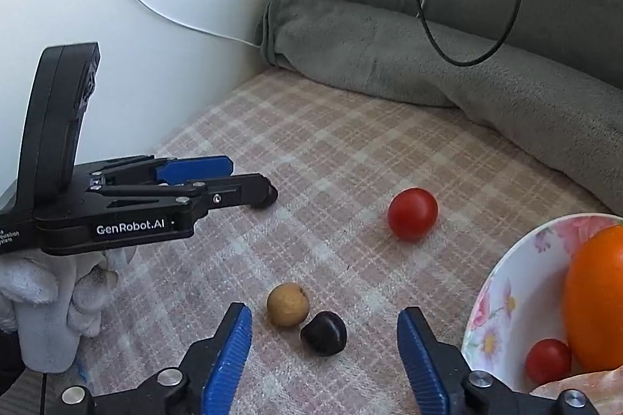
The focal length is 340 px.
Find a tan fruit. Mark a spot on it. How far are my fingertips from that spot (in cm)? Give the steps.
Where the fingertips would meet: pixel (323, 320), depth ≈ 12.9 cm
Tan fruit: pixel (286, 302), depth ≈ 18.4 cm
Forward = object depth - fingertip depth = 18.4 - 12.9 = 5.5 cm
Right of the fingertips ≈ -2.0 cm
Down from the fingertips ≈ 0.5 cm
Distance = sqrt(forward^2 + right^2 + down^2) = sqrt(5.5^2 + (-2.0)^2 + 0.5^2) = 5.9 cm
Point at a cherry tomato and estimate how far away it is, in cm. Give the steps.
Pixel: (412, 215)
Opposite edges: (393, 232), (431, 194)
Apparent size = sqrt((431 - 393)^2 + (232 - 194)^2) = 54 px
Actual size ≈ 3.4 cm
Depth = focal length * actual size / apparent size = 340 * 3.4 / 54 = 21.4 cm
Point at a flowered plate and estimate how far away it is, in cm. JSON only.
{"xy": [516, 310], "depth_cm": 15.0}
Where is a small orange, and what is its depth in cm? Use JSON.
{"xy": [604, 297], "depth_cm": 10.8}
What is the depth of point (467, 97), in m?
0.242
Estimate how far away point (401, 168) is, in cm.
25.4
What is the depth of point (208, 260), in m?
0.239
